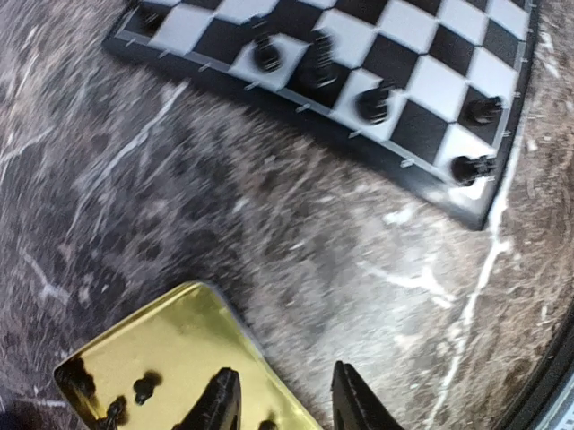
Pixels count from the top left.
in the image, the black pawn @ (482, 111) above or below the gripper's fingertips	Above.
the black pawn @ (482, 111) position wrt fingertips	Right: 11 cm, then up: 8 cm, then forward: 9 cm.
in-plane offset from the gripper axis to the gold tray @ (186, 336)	Left: 6 cm, then down: 6 cm.
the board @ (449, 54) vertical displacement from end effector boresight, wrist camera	Up: 12 cm.
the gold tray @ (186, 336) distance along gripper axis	7 cm.
